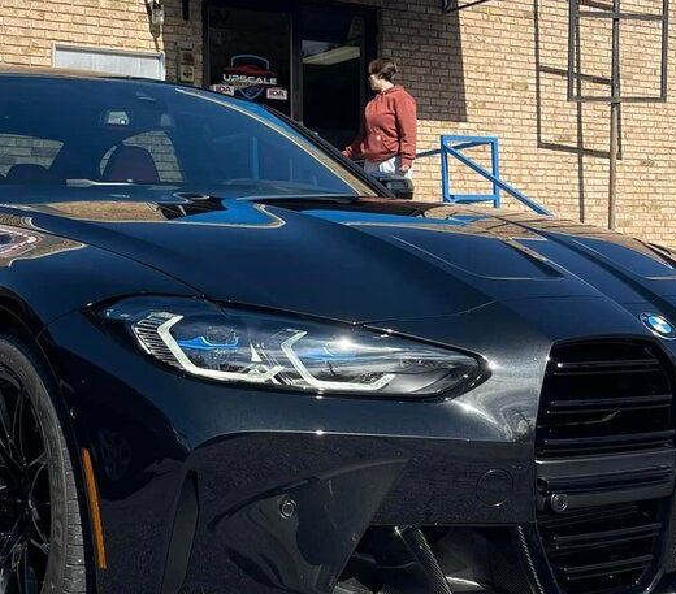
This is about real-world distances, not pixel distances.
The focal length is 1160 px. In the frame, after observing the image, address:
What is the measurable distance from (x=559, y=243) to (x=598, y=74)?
11.2 metres

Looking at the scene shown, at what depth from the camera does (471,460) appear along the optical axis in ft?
7.28

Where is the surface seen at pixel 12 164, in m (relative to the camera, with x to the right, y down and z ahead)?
(-0.95, -0.38, 3.30)

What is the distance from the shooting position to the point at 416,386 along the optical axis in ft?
7.37

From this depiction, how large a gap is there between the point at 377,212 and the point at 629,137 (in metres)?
11.4

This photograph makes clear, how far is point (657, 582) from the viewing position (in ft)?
8.05

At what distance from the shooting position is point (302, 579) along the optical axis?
7.14 feet

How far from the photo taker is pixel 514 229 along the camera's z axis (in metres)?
3.09

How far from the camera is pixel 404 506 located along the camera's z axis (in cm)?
220

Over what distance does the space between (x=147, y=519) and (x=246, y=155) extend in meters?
1.83

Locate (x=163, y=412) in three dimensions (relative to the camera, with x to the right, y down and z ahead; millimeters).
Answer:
(-328, 217, 2177)

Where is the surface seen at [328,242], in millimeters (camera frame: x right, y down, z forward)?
(-23, -126, 2674)

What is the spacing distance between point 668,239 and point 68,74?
11.5m

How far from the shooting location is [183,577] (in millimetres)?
2186

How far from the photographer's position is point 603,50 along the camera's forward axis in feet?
45.0

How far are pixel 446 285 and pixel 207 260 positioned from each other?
20.1 inches

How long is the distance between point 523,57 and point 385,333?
11.3 meters

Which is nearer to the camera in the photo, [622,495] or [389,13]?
[622,495]

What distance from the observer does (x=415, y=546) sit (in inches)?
88.9

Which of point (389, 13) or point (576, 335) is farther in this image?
point (389, 13)

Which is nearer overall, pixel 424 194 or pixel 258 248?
pixel 258 248
